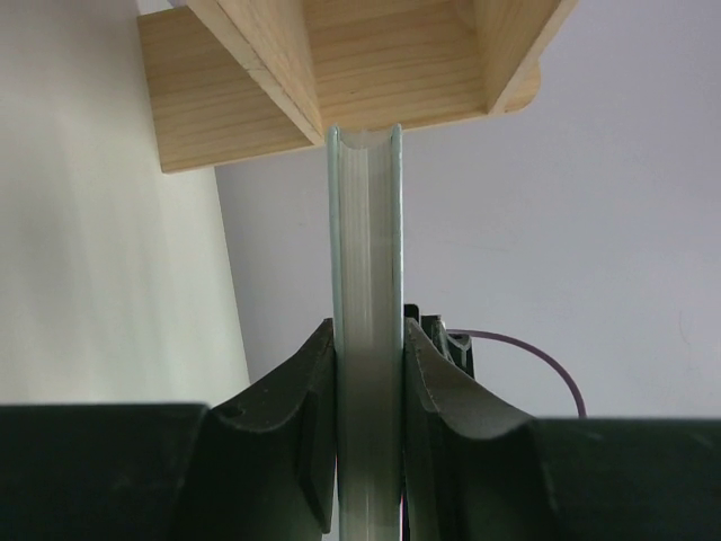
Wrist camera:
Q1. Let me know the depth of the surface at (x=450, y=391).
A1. About 83 mm.

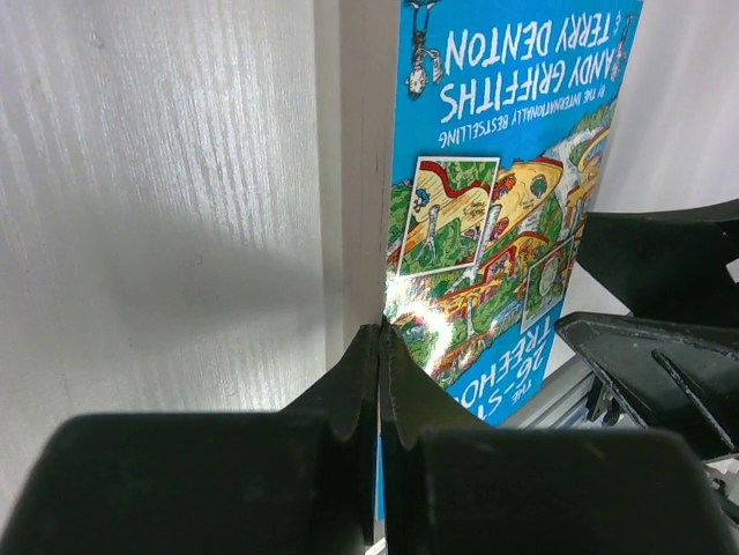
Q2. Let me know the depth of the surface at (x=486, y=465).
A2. About 32 mm.

